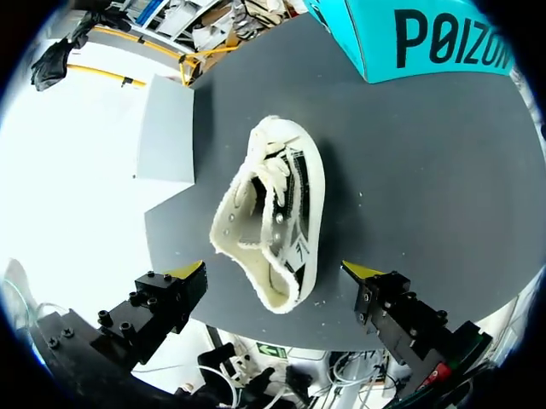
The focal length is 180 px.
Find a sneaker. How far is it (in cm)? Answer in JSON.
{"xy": [266, 225], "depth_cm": 15.9}
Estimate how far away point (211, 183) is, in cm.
34.7
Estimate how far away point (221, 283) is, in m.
0.33
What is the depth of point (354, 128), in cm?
20.9
